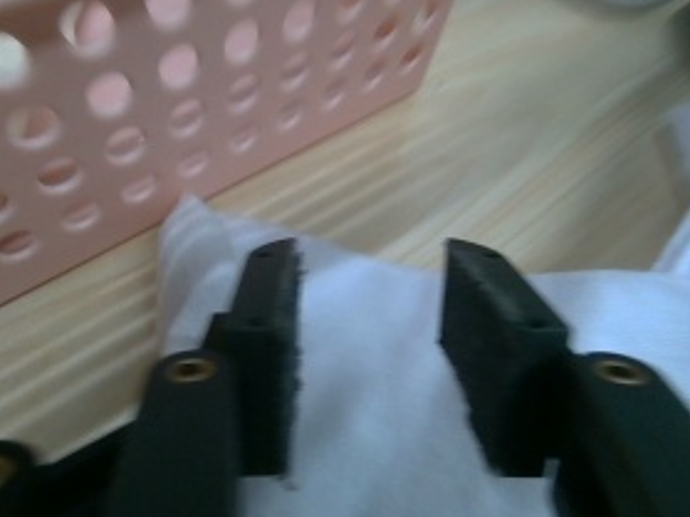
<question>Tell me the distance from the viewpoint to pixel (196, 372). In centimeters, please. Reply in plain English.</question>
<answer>The distance between the lens and pixel (196, 372) is 7.0 centimeters.</answer>
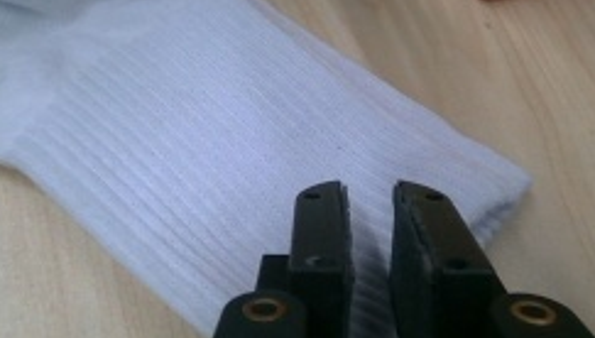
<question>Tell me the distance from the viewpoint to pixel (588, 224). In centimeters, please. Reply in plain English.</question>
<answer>The distance between the lens and pixel (588, 224) is 13.3 centimeters.</answer>
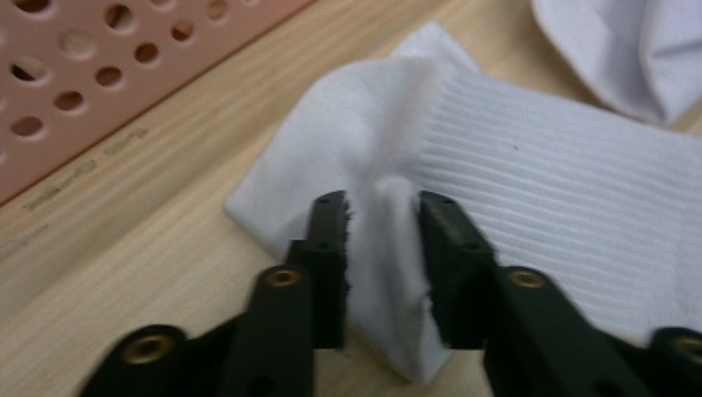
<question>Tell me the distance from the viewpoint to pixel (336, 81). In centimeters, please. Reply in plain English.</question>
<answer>The distance between the lens and pixel (336, 81) is 12.3 centimeters.</answer>
